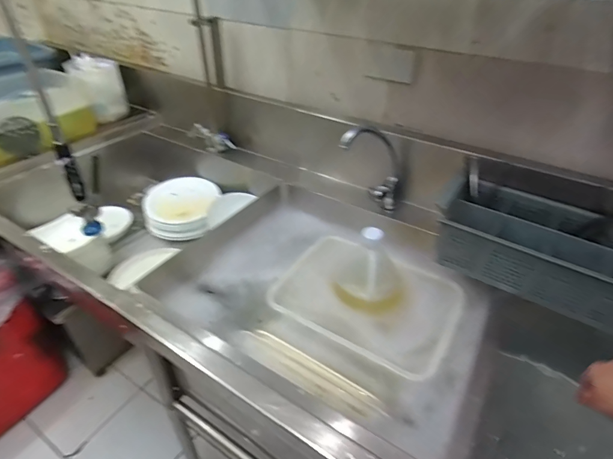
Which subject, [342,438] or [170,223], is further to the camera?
[170,223]

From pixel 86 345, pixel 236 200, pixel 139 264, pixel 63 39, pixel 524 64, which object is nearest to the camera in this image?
pixel 524 64

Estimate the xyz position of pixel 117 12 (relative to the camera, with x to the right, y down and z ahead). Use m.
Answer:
(-0.645, -0.742, 1.260)

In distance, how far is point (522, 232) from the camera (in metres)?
0.705

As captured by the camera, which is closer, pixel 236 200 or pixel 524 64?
pixel 524 64

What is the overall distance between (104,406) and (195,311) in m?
0.908

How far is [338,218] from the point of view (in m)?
0.976

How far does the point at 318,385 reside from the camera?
2.204 feet

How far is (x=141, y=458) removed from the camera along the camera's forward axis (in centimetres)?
127.0

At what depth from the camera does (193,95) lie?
1.131 metres

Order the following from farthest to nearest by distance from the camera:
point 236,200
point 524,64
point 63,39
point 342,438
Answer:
point 63,39, point 236,200, point 524,64, point 342,438

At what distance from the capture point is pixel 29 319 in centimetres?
120.4

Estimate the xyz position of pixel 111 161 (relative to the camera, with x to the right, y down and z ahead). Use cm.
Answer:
(-69.0, -23.9, 130.5)

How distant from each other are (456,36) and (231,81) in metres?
0.636

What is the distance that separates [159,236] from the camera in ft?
3.701

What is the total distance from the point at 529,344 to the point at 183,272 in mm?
765

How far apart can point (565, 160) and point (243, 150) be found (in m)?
0.837

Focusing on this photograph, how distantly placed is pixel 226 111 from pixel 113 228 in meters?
0.492

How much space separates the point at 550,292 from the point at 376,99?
0.574m

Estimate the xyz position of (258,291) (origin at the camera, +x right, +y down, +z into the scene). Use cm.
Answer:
(-11.0, 14.2, 84.8)

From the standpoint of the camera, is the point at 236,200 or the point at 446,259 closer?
the point at 446,259

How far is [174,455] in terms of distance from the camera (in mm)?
1277

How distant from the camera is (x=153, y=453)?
128.3 centimetres
